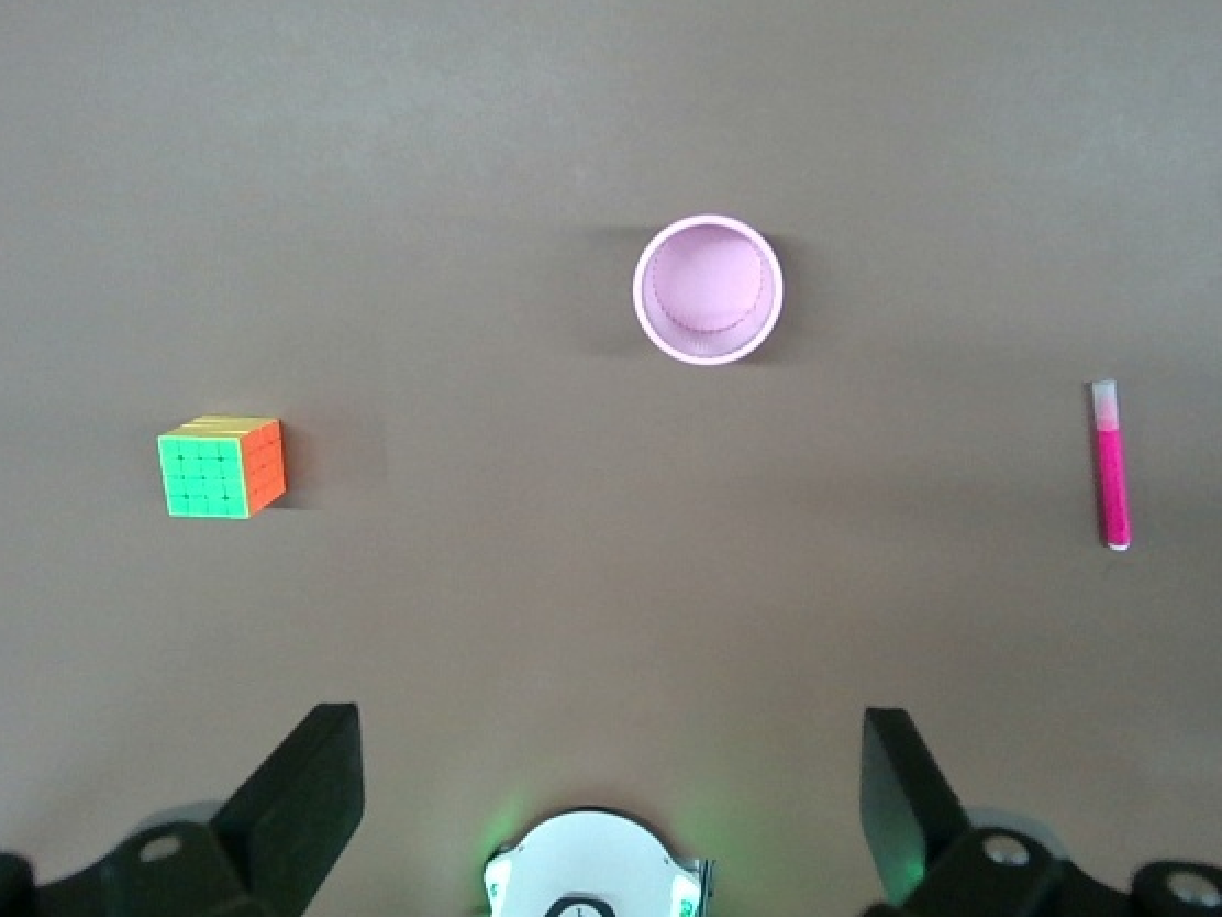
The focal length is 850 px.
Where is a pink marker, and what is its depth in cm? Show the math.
Position in the image: (1106, 392)
Edge pixels: (1104, 380), (1119, 551)
Size in pixels = sqrt((1119 - 1104)^2 + (551 - 380)^2) = 172 px
Actual size: about 13.1 cm
Distance from the camera = focal length * actual size / size in pixels = 850 * 13.1 / 172 = 64.7 cm
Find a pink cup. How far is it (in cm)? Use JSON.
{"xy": [711, 271], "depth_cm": 60.3}
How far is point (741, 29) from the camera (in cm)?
56.4
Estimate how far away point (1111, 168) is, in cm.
57.7
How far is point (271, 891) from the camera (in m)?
0.089
